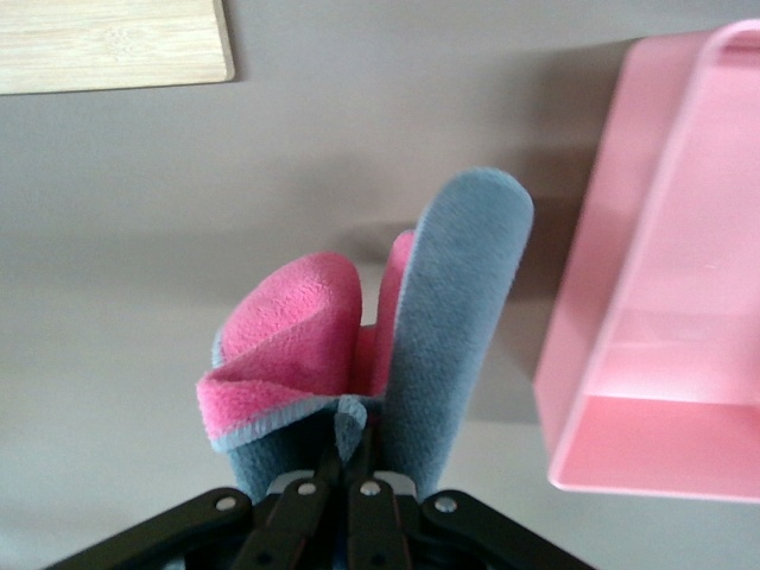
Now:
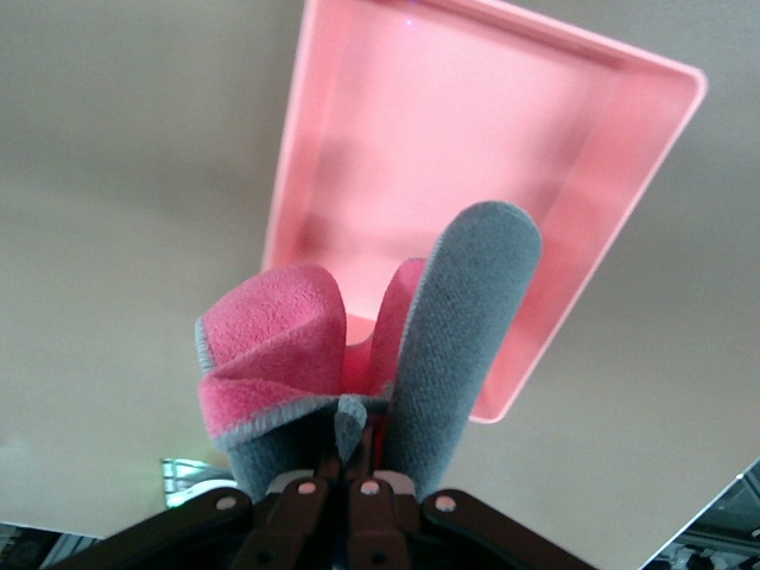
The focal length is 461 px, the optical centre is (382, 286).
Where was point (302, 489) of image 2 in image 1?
on the gripper
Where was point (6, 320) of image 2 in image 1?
[224, 463]
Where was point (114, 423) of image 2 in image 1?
hidden
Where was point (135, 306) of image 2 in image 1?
hidden
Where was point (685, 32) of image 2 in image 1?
out of view
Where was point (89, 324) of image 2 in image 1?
hidden
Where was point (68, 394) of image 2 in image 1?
hidden
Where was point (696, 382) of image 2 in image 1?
out of view
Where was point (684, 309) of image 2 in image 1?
out of view
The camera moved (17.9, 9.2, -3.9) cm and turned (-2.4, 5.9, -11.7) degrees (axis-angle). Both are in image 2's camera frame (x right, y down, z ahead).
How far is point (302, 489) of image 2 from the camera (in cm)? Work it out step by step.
Match in image 1: it moves with the camera, so can't triangulate
Depth ≈ 11.6 cm
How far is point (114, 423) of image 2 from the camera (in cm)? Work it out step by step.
Match in image 1: hidden, so can't triangulate
Depth ≈ 62.4 cm
